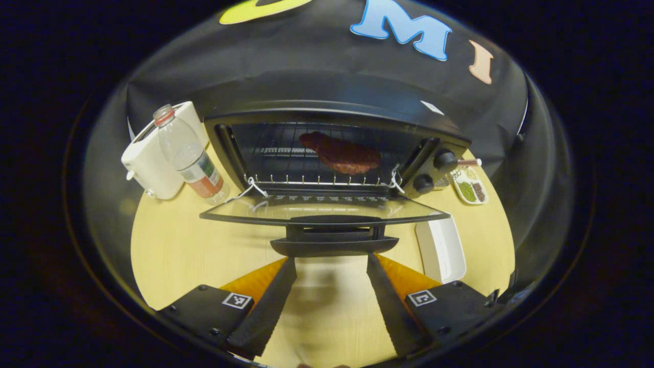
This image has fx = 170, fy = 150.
Operator: How far is point [405, 278] located from point [420, 167] in centimetres? No need to be exact.
Robot: 19 cm
Operator: is point [408, 175] behind point [229, 152] depth-wise
Robot: yes
Operator: Need to know how much deeper point [420, 167] is than point [405, 278]. Give it in centimetres. No need to be exact.
Robot: 13 cm
Operator: how far is point [229, 152] from point [412, 292] in real life
Give it in centimetres. No need to be exact.
Robot: 25 cm
Operator: Report the depth value at point [412, 292]. Give it in centimetres. No need to be exact.
Robot: 7 cm
